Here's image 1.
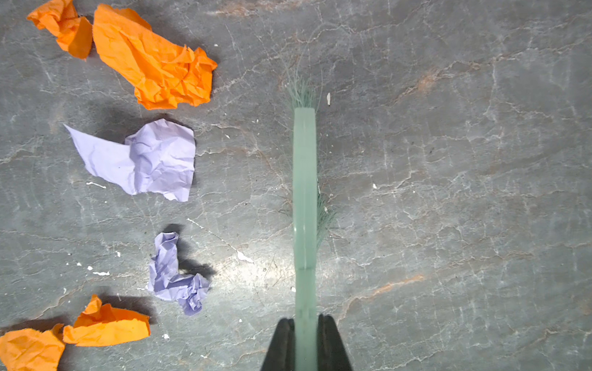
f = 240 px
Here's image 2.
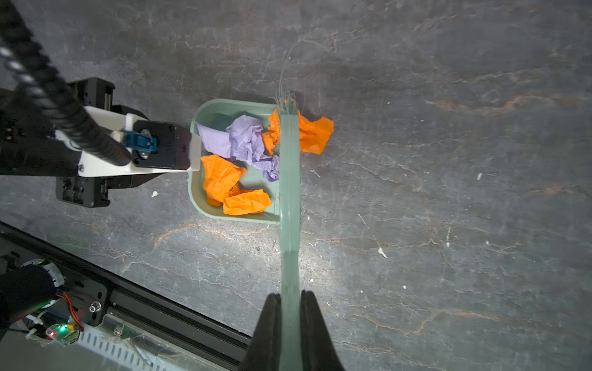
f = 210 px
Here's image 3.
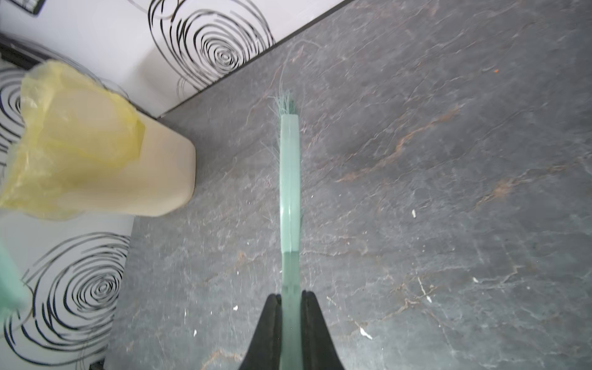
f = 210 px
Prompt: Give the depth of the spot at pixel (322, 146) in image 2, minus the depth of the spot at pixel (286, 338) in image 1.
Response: 7.3 in

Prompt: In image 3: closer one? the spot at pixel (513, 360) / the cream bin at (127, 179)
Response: the spot at pixel (513, 360)

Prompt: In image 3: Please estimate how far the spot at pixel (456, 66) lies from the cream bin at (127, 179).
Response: 22.1 in

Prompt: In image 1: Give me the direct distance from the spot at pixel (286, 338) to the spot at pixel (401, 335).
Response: 8.6 in

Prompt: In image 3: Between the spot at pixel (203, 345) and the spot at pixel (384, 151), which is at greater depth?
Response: the spot at pixel (203, 345)

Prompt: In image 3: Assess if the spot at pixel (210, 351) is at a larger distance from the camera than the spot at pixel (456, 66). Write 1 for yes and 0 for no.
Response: 1

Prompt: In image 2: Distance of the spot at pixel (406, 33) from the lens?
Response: 9.9 in

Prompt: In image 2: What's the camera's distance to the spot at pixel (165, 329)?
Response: 12.7 in

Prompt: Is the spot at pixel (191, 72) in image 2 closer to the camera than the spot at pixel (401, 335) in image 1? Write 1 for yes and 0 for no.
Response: 0

